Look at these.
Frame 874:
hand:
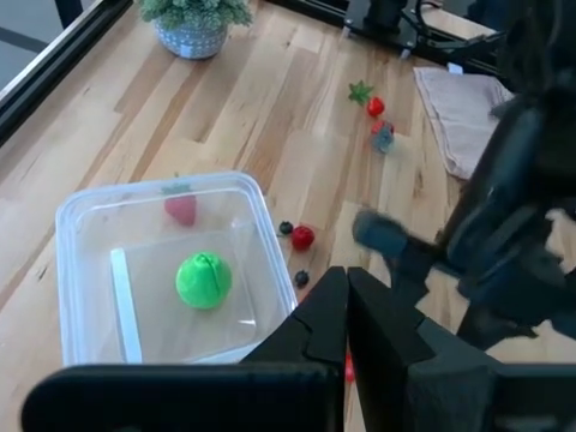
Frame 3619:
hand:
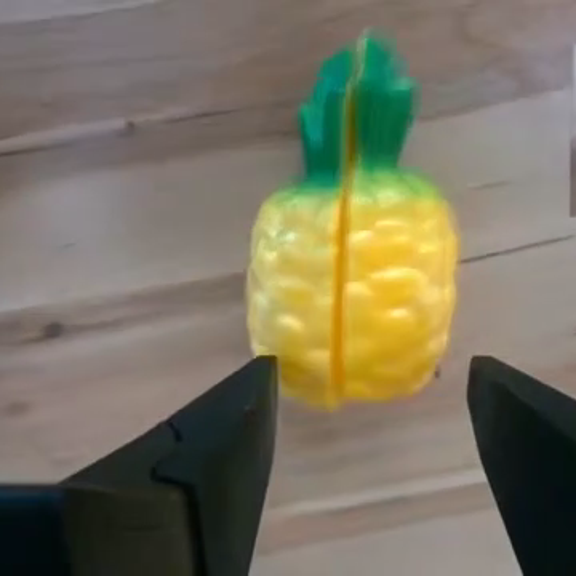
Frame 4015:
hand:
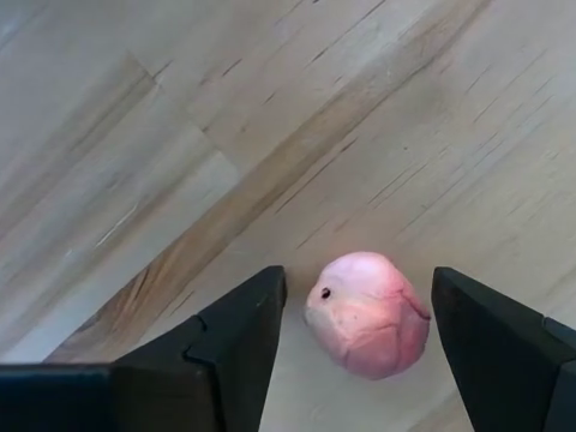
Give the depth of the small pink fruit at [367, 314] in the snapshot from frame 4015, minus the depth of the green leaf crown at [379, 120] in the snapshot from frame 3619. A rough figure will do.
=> -2 centimetres.
